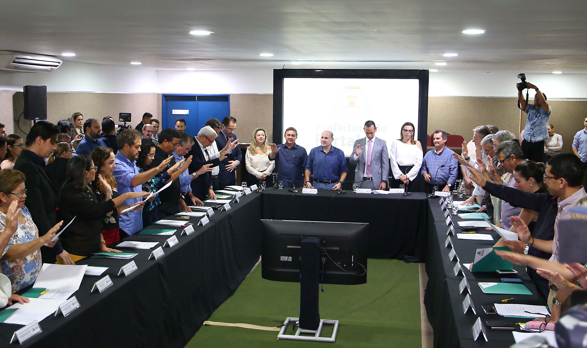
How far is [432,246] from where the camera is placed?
4.83 metres

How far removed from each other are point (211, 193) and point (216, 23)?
1860 mm

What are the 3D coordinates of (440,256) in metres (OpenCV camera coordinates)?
(0.96, 0.54, 3.82)

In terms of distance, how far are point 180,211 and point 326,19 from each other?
2135mm

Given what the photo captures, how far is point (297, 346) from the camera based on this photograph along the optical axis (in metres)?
3.94

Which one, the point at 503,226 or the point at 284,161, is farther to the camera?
the point at 284,161

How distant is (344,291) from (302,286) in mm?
1201

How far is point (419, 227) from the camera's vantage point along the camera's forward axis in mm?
6195

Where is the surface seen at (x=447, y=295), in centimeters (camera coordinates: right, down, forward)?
(80, 64, 303)

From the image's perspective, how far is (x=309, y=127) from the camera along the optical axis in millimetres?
8975

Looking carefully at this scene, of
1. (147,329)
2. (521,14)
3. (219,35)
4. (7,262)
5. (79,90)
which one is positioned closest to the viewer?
(7,262)

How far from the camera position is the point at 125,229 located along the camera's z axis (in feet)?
14.3

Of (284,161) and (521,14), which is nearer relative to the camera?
(521,14)

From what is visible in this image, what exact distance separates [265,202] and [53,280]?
3675 millimetres

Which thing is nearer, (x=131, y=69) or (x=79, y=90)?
(x=79, y=90)

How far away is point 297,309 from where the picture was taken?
467 cm

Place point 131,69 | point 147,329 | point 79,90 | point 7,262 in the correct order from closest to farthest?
point 7,262
point 147,329
point 79,90
point 131,69

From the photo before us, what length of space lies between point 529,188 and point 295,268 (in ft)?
5.04

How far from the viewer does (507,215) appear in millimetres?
4131

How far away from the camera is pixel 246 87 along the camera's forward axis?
1304 centimetres

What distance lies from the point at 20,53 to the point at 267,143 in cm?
354

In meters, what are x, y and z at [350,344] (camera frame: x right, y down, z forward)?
(0.39, 1.17, 3.98)

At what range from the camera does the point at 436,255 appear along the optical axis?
4245 millimetres
